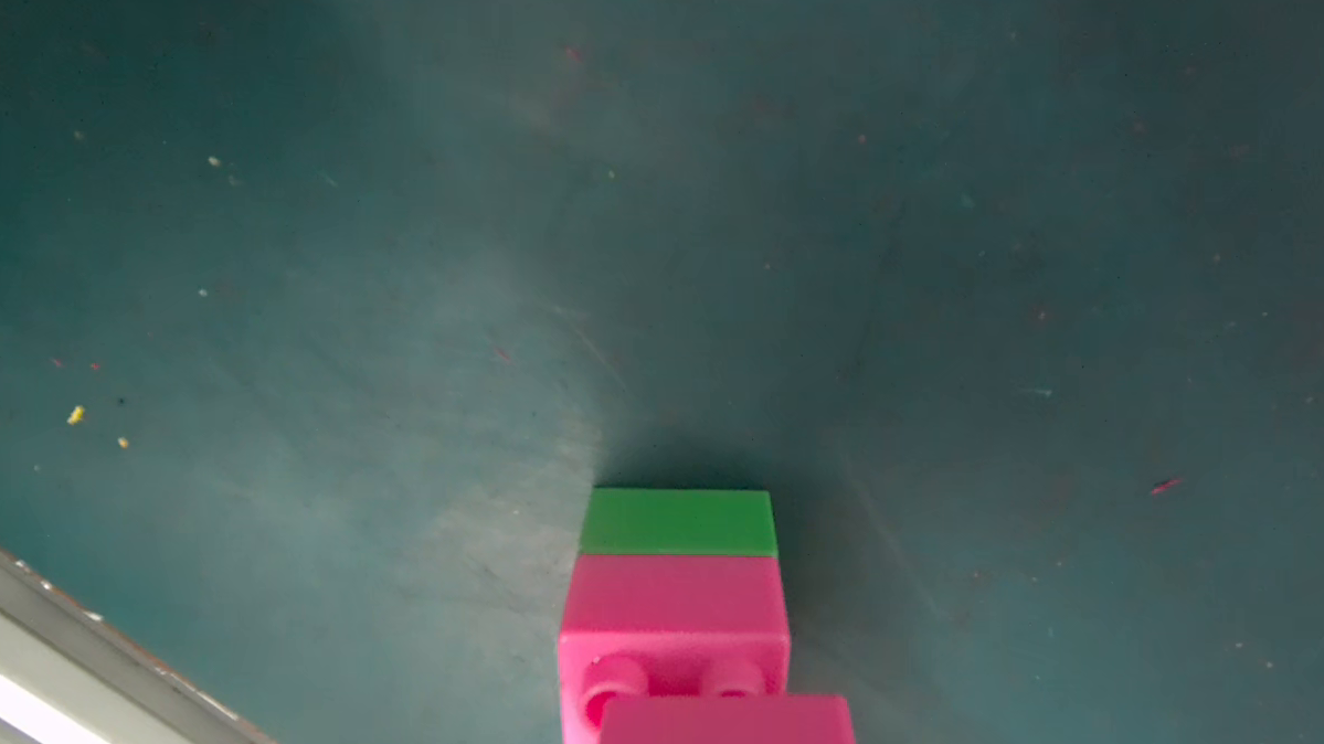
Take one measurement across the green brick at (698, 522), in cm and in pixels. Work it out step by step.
True size ~ 3.1 cm
Edges: (584, 521), (772, 523)
Apparent size = sqrt((772 - 584)**2 + (523 - 521)**2) = 188 px
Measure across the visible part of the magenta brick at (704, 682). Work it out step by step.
True size ~ 3.2 cm
Edges: (560, 682), (785, 682)
Apparent size = 785 - 560 = 225 px
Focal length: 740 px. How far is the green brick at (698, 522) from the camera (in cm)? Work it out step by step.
Distance = focal length * true size / apparent size = 740 * 3.1 / 188 = 12.2 cm
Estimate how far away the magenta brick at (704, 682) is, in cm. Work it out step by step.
Distance = focal length * true size / apparent size = 740 * 3.2 / 225 = 10.5 cm
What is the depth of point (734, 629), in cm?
10.3
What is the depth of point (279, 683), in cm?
15.1
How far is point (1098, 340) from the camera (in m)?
0.13
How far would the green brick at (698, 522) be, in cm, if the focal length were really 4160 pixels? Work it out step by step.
Distance = focal length * true size / apparent size = 4160 * 3.1 / 188 = 68.6 cm
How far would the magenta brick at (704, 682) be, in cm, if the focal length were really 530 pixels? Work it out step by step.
Distance = focal length * true size / apparent size = 530 * 3.2 / 225 = 7.5 cm
